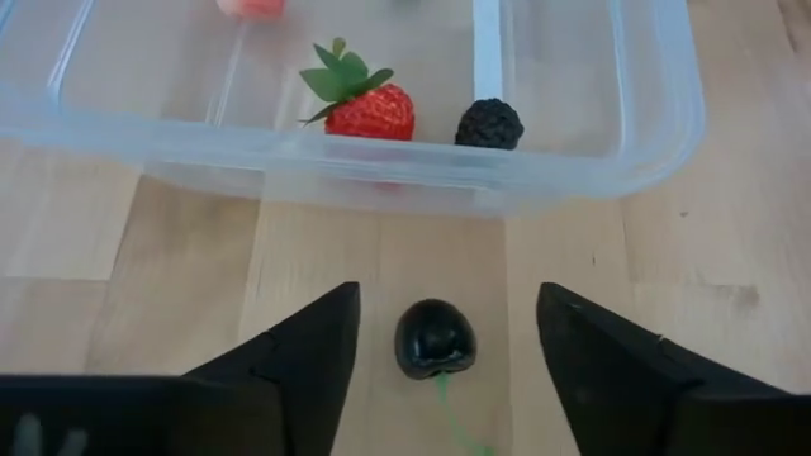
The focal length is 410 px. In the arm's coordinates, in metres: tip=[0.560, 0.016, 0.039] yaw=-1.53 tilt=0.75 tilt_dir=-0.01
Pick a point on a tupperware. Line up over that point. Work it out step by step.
Tupperware: pixel (659, 114)
Spot straight below the gripper: (439, 318)
Offset right in the image ≈ 0.049 m
Offset up in the image ≈ 0.038 m
Image right, in the arm's axes = (cos(yaw), sin(yaw)) = (cos(-1.53), sin(-1.53)) = (0.041, -0.999)
Image up, in the arm's axes = (-sin(yaw), cos(yaw)) = (0.999, 0.041)
Move = offset right × image right + offset up × image up = 0.049 × (0.041, -0.999) + 0.038 × (0.999, 0.041) = (0.040, -0.047) m
Target = tip + move = (0.560, 0.016) + (0.040, -0.047) = (0.600, -0.031) m
Length of the move = √(0.040² + (-0.047)²) = 0.062 m
Already lined up (within 0.02 m)? 0.062 ≥ 0.02, so no
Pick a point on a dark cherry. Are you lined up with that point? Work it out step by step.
Dark cherry: pixel (435, 338)
Spot straight below the gripper: (439, 318)
Offset right in the image ≈ -0.001 m
Offset up in the image ≈ -0.006 m
Image right, in the arm's axes = (cos(yaw), sin(yaw)) = (cos(-1.53), sin(-1.53)) = (0.041, -0.999)
Image up, in the arm's axes = (-sin(yaw), cos(yaw)) = (0.999, 0.041)
Move = offset right × image right + offset up × image up = -0.001 × (0.041, -0.999) + (-0.006) × (0.999, 0.041) = (-0.006, 0.001) m
Target = tip + move = (0.560, 0.016) + (-0.006, 0.001) = (0.554, 0.017) m
Length of the move = √((-0.006)² + 0.001²) = 0.006 m
Lined up (within 0.02 m)? 0.006 < 0.02, so yes
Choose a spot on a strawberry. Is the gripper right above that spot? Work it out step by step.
Strawberry: pixel (368, 104)
Spot straight below the gripper: (439, 318)
Offset right in the image ≈ -0.023 m
Offset up in the image ≈ 0.068 m
Image right, in the arm's axes = (cos(yaw), sin(yaw)) = (cos(-1.53), sin(-1.53)) = (0.041, -0.999)
Image up, in the arm's axes = (-sin(yaw), cos(yaw)) = (0.999, 0.041)
Move = offset right × image right + offset up × image up = -0.023 × (0.041, -0.999) + 0.068 × (0.999, 0.041) = (0.067, 0.026) m
Target = tip + move = (0.560, 0.016) + (0.067, 0.026) = (0.627, 0.042) m
Length of the move = √(0.067² + 0.026²) = 0.072 m
Lined up (within 0.02 m)? 0.072 ≥ 0.02, so no
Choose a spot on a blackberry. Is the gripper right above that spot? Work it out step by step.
Blackberry: pixel (489, 123)
Spot straight below the gripper: (439, 318)
Offset right in the image ≈ 0.019 m
Offset up in the image ≈ 0.064 m
Image right, in the arm's axes = (cos(yaw), sin(yaw)) = (cos(-1.53), sin(-1.53)) = (0.041, -0.999)
Image up, in the arm's axes = (-sin(yaw), cos(yaw)) = (0.999, 0.041)
Move = offset right × image right + offset up × image up = 0.019 × (0.041, -0.999) + 0.064 × (0.999, 0.041) = (0.065, -0.016) m
Target = tip + move = (0.560, 0.016) + (0.065, -0.016) = (0.625, 0.000) m
Length of the move = √(0.065² + (-0.016)²) = 0.067 m
Lined up (within 0.02 m)? 0.067 ≥ 0.02, so no
